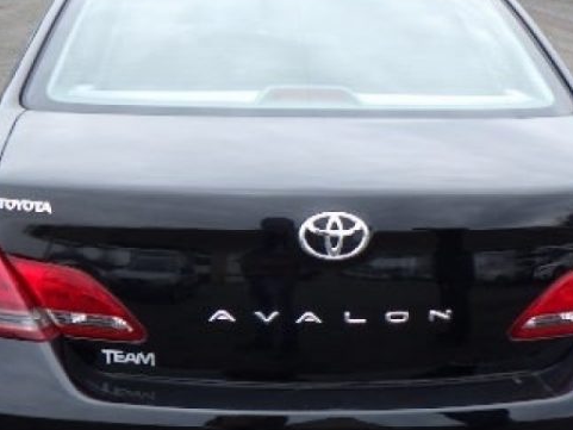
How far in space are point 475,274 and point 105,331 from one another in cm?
77

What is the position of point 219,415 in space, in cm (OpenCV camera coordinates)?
(-13, 40, 192)

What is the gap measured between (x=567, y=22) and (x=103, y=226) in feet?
64.8

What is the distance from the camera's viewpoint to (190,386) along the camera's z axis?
1.98 m

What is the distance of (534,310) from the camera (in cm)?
201

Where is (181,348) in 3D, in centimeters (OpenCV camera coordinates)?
(-22, 28, 197)

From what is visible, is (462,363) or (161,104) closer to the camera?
(462,363)

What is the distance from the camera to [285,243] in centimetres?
192

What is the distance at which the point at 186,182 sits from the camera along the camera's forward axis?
198cm

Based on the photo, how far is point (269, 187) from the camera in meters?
1.96

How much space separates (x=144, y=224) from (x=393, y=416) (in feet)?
2.08

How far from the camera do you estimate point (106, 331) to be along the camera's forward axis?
197 cm

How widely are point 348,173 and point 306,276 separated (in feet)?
0.80

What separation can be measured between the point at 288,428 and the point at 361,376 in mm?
189

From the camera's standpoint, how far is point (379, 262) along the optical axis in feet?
6.35

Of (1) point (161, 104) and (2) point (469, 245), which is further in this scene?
(1) point (161, 104)

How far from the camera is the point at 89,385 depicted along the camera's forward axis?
198 centimetres

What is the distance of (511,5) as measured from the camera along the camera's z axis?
3.21m

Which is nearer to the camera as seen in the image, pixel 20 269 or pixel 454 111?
pixel 20 269

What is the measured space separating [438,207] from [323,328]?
0.34 meters

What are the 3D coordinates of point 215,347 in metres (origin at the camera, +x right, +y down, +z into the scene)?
(-0.15, 0.27, 1.97)
